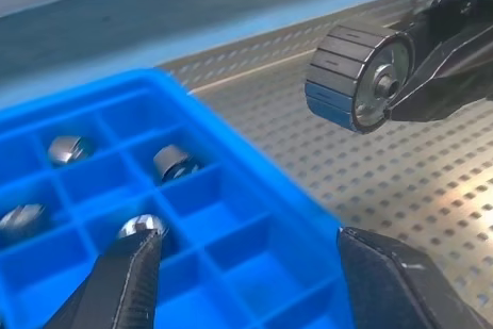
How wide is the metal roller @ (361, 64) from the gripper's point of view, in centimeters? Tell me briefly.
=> The width of the metal roller @ (361, 64) is 3 cm.
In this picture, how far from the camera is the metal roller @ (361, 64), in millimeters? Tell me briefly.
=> From the viewpoint of this photo, the metal roller @ (361, 64) is 132 mm away.
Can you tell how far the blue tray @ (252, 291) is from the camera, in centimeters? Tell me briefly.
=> From the lens, the blue tray @ (252, 291) is about 24 cm away.
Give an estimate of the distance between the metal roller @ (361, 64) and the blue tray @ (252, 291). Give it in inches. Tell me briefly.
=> The distance of the metal roller @ (361, 64) from the blue tray @ (252, 291) is about 6 in.
